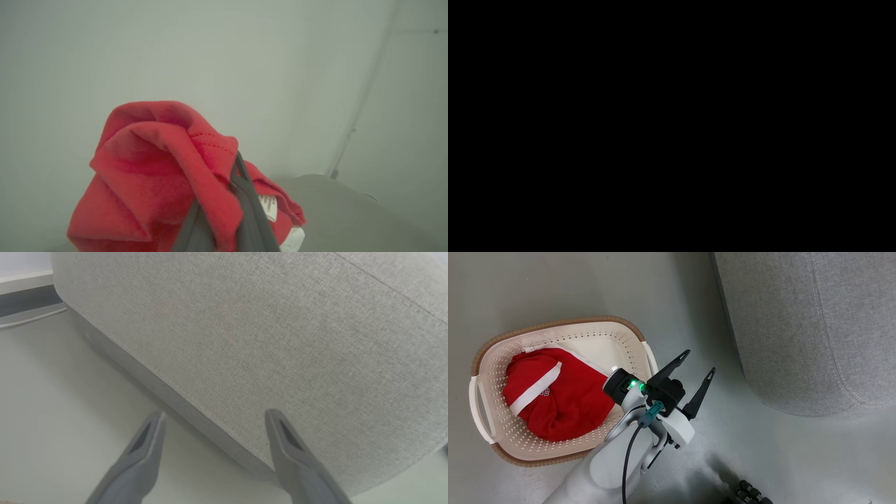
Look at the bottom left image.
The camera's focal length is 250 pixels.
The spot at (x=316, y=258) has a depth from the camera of 210 mm.
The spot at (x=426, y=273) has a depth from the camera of 212 mm.
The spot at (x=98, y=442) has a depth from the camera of 362 mm.
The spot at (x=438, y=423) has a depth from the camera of 205 mm.
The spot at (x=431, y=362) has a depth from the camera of 191 mm.
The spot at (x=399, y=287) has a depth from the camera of 199 mm.
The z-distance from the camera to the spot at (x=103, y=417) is 397 mm.
